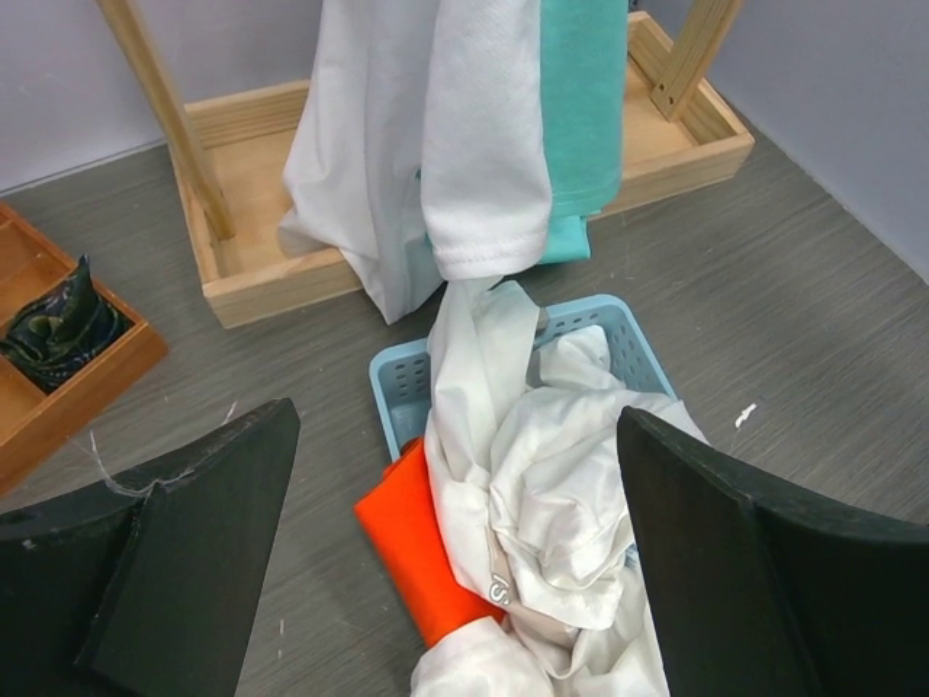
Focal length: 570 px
Question: Would you say my fingertips are to the right of the blue basket at (398,371)? (Y/N)
Answer: Y

Question: Does the orange garment at (395,514) appear to the right of the jaws? (Y/N)
Answer: N

Question: in the picture, is the orange garment at (395,514) down or up relative to the blue basket at (398,371)?
Answer: down

